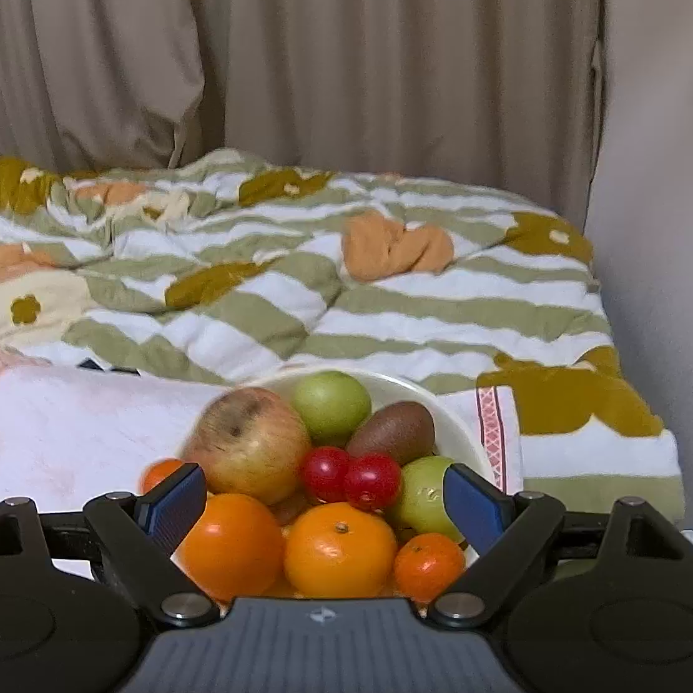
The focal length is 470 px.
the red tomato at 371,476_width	1 inch
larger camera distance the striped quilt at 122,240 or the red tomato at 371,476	The striped quilt
